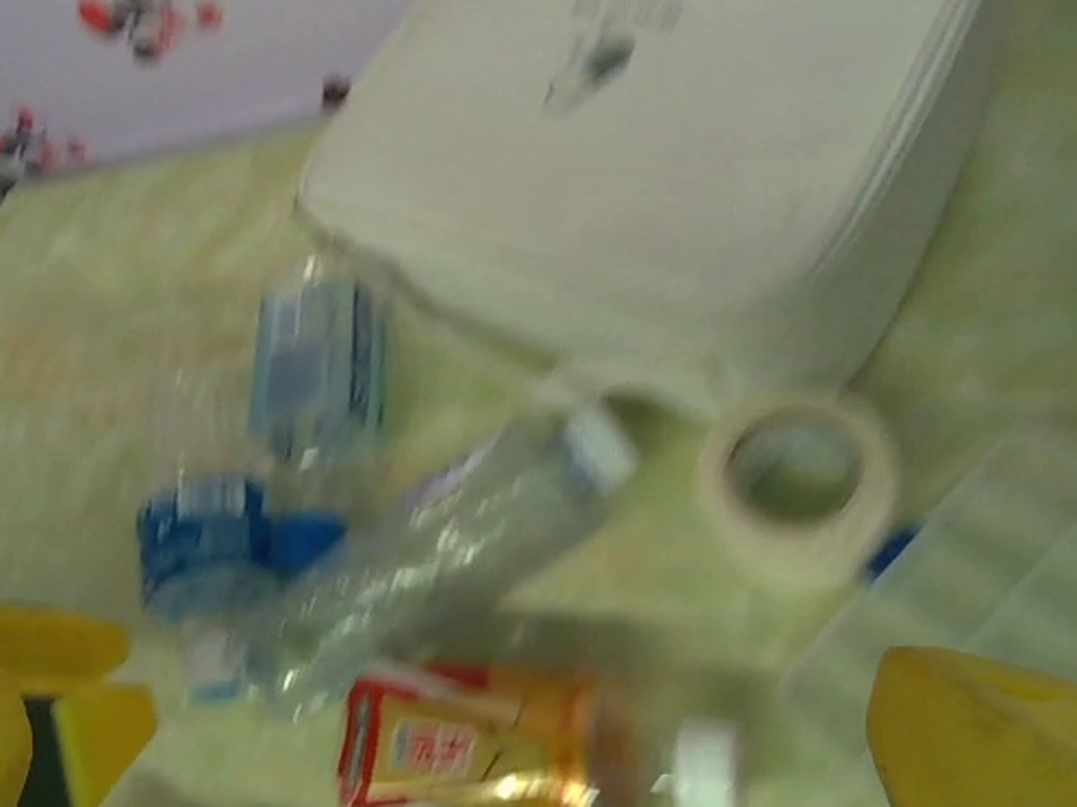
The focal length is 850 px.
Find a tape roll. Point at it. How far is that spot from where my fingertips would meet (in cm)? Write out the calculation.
Where the fingertips would meet: at (445, 701), depth ≈ 9.3 cm
Tape roll: at (797, 467), depth ≈ 29.4 cm
Forward = object depth − fingertip depth = 29.4 − 9.3 = 20.1 cm
Right of the fingertips ≈ 12.7 cm
Down from the fingertips ≈ -0.2 cm
Distance = √(forward² + right² + down²) = √(20.1² + 12.7² + (-0.2)²) = 23.8 cm
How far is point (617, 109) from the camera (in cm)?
33.8
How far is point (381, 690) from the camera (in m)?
0.298
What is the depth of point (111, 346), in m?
0.573
